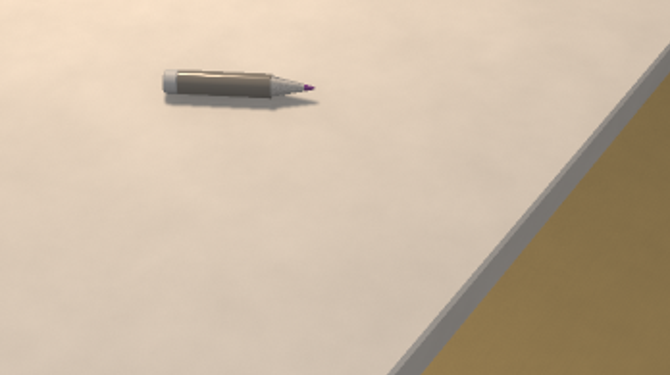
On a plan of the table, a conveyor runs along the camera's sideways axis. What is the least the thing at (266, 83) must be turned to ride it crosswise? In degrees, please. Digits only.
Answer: 87
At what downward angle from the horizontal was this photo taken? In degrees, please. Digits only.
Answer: 44
